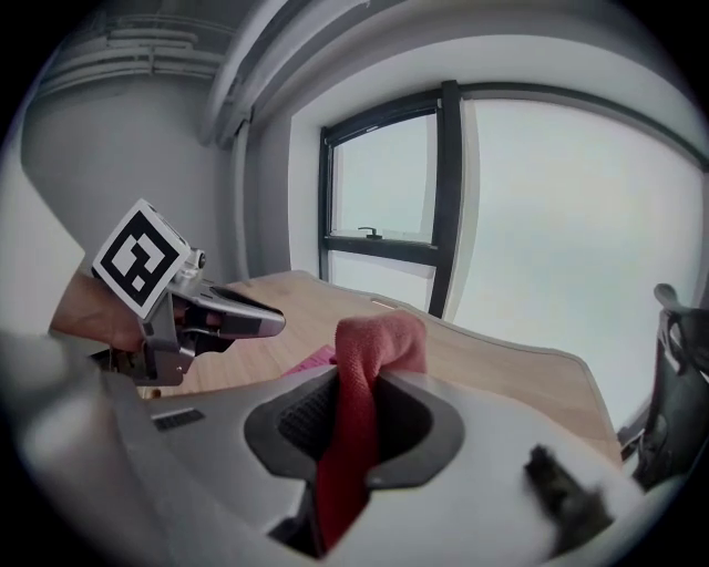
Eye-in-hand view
Operator: distance camera the soft red cloth at (x=377, y=331)
Give it in m. Leave out the unit.
Robot: 0.102
Operator: In this image, which is closer: point (x=511, y=281) or point (x=422, y=303)?
Robot: point (x=511, y=281)
Operator: What is the direct line distance between point (x=511, y=281) and the soft red cloth at (x=377, y=331), in m? Leave out the unit.
Robot: 0.869
Operator: Estimate the distance between the camera and point (x=355, y=243). Give it in m. Leave out the unit.
Robot: 1.111
Operator: distance from camera to point (x=428, y=134), in m? Leave out the unit.
Robot: 0.676
